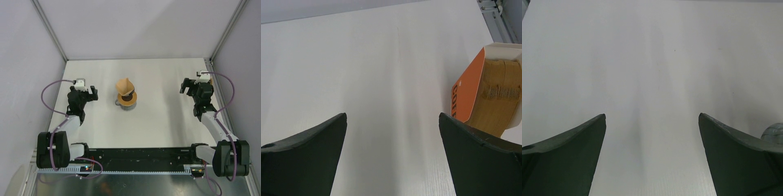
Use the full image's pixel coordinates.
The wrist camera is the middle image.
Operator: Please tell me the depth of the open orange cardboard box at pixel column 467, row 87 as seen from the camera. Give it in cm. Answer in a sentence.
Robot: The open orange cardboard box at pixel column 467, row 87 is at a depth of 24.2 centimeters.
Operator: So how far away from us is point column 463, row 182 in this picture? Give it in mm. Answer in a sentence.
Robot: The z-distance from the camera to point column 463, row 182 is 98 millimeters.
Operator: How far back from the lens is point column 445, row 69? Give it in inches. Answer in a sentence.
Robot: Point column 445, row 69 sits 13.7 inches from the camera.
